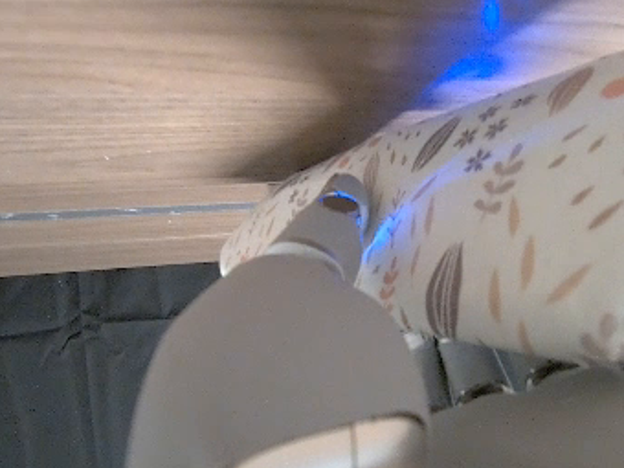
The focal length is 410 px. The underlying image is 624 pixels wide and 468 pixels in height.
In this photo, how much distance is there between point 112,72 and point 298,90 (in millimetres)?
60

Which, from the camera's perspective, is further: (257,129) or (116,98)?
(257,129)

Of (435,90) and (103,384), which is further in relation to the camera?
(103,384)

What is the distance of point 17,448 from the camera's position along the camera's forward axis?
2.079ft

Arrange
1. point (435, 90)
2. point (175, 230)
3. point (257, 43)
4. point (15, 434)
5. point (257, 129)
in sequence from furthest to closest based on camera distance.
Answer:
point (15, 434) > point (175, 230) > point (257, 129) > point (435, 90) > point (257, 43)

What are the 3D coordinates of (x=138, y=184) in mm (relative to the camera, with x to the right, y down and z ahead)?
(-96, -24, 260)

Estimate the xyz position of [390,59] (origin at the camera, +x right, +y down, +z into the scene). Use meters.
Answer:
(0.028, -0.055, 0.146)

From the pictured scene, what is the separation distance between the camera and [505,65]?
0.490 ft

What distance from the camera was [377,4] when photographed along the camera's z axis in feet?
0.400

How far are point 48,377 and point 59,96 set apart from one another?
598 millimetres

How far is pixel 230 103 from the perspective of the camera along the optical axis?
0.174 meters

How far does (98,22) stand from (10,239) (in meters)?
0.308

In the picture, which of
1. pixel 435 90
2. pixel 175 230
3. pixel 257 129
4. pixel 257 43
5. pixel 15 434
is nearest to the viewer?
pixel 257 43

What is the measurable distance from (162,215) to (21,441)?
0.520m

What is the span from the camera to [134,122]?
0.608ft

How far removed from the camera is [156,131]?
194 mm

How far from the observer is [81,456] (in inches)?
25.01

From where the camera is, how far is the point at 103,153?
0.215 meters

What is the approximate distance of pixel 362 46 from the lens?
0.139 meters

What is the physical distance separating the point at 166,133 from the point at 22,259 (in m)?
0.346

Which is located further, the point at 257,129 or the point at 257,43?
the point at 257,129

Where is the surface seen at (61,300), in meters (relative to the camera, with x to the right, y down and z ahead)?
(-0.346, 0.092, 0.639)
